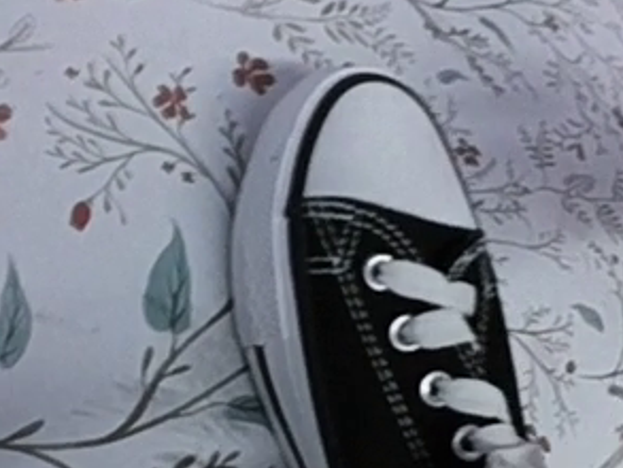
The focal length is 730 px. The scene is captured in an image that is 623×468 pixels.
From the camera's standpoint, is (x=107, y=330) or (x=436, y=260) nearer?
(x=107, y=330)

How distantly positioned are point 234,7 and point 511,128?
0.489 ft

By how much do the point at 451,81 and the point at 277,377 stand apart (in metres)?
0.180

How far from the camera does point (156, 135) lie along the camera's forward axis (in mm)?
206

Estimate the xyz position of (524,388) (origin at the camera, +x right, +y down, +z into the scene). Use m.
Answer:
(0.081, 0.058, 0.264)

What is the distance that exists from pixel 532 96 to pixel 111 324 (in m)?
0.258

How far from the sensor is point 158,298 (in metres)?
0.187

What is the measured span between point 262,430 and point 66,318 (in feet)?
0.197

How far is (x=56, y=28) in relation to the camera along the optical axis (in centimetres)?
19.8

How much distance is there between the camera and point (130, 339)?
178 millimetres

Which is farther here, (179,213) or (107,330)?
(179,213)

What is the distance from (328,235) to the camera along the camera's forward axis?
0.183 metres

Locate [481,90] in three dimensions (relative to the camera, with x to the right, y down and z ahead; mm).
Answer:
(77, -67, 325)

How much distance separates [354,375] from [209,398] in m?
0.039

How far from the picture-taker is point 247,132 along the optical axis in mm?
227

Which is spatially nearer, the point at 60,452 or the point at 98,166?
the point at 60,452

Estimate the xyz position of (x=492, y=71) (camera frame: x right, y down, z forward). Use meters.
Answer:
(0.086, -0.080, 0.338)

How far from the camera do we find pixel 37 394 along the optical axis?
158 millimetres

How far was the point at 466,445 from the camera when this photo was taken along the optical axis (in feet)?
0.583

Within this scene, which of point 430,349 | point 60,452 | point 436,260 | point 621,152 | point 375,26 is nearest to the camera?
point 60,452

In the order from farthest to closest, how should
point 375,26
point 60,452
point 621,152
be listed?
point 621,152 → point 375,26 → point 60,452

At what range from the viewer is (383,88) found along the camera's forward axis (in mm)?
212

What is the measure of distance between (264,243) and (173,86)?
0.063 metres
